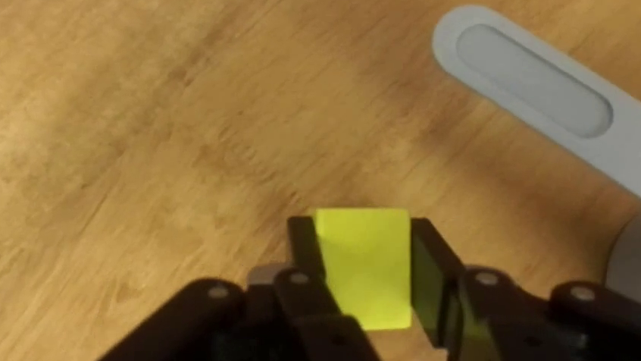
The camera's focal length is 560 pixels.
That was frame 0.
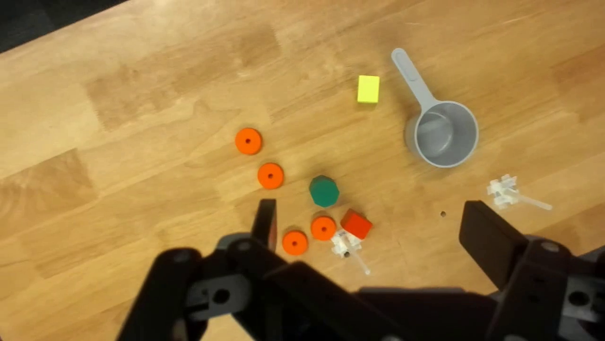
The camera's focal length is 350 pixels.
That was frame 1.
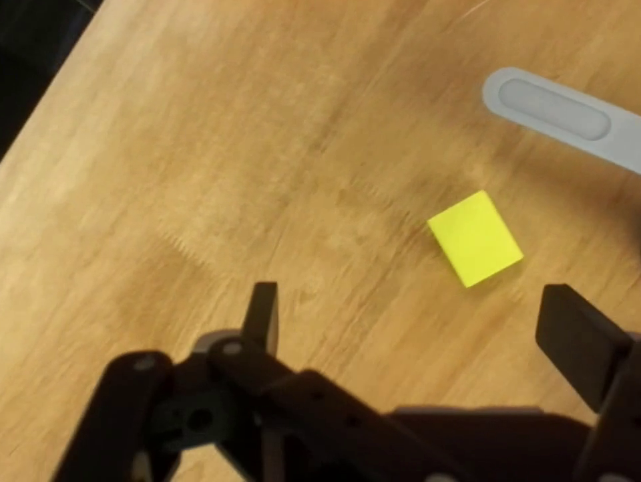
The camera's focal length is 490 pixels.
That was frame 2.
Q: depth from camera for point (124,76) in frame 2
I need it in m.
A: 0.264
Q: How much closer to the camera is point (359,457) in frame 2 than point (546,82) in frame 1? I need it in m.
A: 0.438
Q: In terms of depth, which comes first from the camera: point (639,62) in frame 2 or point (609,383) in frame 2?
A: point (609,383) in frame 2
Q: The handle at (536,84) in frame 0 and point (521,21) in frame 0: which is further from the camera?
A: point (521,21) in frame 0
